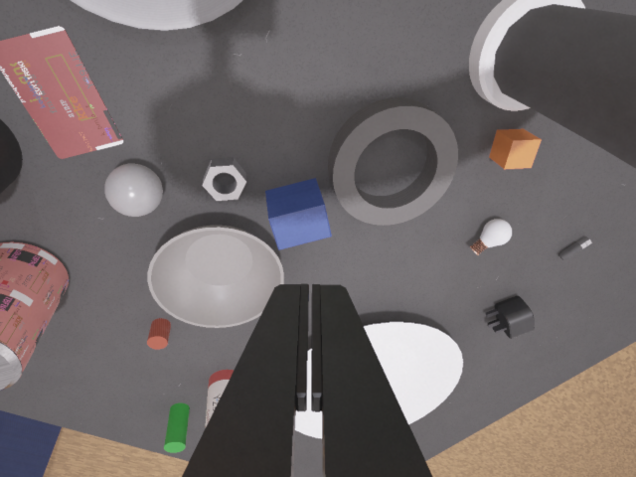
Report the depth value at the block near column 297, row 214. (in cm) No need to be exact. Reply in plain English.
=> The distance between the lens and the block near column 297, row 214 is 32 cm.
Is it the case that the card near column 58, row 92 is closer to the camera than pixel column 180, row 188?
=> Yes
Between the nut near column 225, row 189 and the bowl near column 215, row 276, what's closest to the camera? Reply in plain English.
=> Between the nut near column 225, row 189 and the bowl near column 215, row 276, the one that comes first in depth is the nut.
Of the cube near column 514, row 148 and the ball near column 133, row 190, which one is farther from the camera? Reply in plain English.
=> Of the ball near column 133, row 190 and the cube near column 514, row 148, the more distant from the viewpoint is the cube.
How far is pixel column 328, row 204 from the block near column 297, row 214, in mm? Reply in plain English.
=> Pixel column 328, row 204 and the block near column 297, row 214 sit about 67 mm from each other.
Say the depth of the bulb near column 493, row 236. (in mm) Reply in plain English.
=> Relative to the camera, the bulb near column 493, row 236 sits at a depth of 408 mm.
